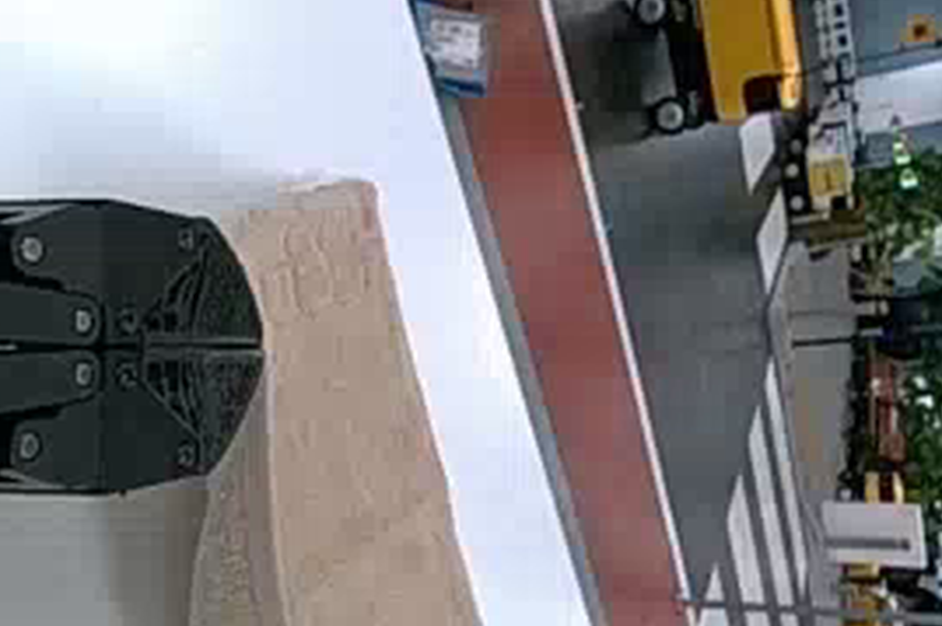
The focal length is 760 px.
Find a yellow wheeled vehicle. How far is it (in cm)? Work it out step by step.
Position in the image: (723, 19)
Edge pixels: (670, 52), (795, 31)
Size in pixels = √((795 - 670)² + (52 - 31)²) = 127 px
True size ≈ 61.4 cm
Distance from the camera = focal length · true size / size in pixels = 760 · 61.4 / 127 = 367.4 cm
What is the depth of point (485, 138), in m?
2.35
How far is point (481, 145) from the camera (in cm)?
233.2
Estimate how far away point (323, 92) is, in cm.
46.8
